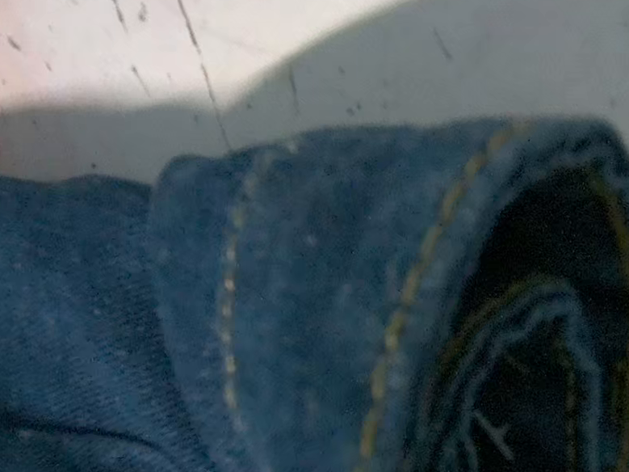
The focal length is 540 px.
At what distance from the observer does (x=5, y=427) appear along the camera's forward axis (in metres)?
0.131

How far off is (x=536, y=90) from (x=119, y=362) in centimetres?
8.6

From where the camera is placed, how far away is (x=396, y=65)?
92 millimetres

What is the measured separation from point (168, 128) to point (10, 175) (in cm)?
5.6

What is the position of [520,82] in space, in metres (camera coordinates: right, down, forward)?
(0.030, -0.021, 0.079)

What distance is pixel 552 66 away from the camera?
7.6 centimetres

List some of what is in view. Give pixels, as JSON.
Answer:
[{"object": "bunched waistband", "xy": [442, 393]}]

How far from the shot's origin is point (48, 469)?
122mm

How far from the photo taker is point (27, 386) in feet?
0.413

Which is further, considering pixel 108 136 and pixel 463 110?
pixel 108 136

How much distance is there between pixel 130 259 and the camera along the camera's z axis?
0.374 feet

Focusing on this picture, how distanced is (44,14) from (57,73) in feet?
0.038

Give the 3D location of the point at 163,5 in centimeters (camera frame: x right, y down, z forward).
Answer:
(-2.6, -3.9, 12.3)

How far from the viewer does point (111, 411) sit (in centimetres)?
11.3

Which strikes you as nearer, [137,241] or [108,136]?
[137,241]

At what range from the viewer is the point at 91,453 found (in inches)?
4.62

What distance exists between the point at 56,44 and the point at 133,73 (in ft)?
0.080

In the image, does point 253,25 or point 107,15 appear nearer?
point 253,25
